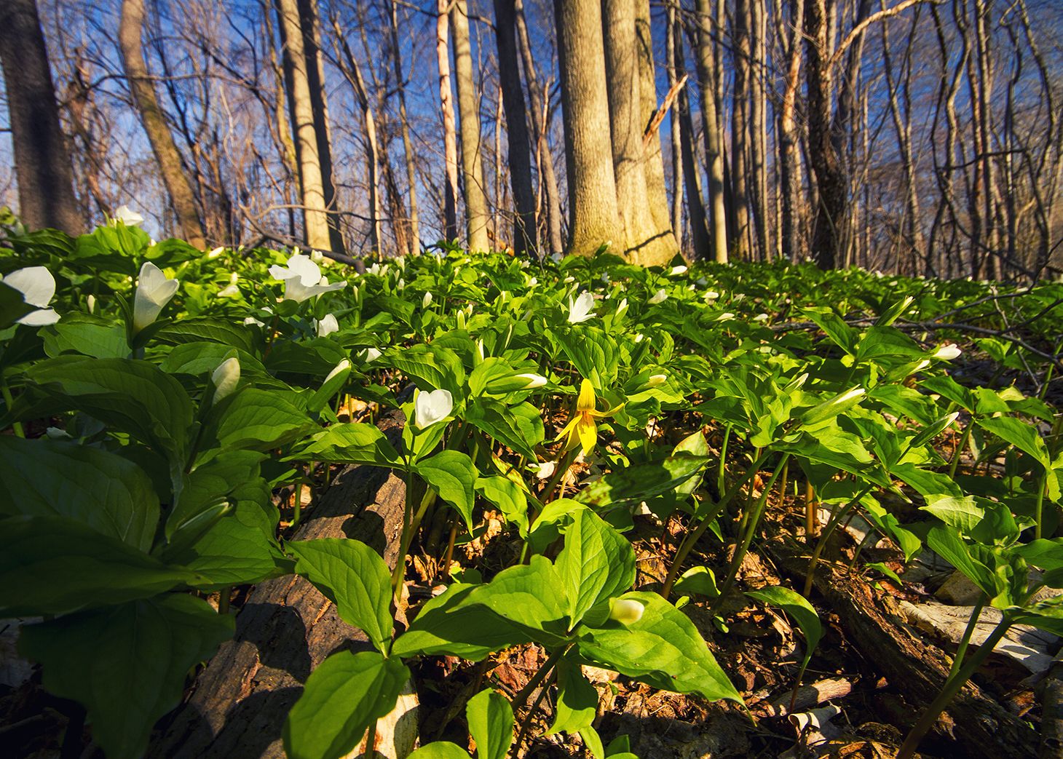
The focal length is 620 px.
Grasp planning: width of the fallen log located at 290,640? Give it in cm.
16.3
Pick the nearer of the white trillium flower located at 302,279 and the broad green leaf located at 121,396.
broad green leaf
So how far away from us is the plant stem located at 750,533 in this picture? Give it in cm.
64.9
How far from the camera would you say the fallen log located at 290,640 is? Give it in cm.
49.0
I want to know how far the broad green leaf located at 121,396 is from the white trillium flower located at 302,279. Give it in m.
0.317
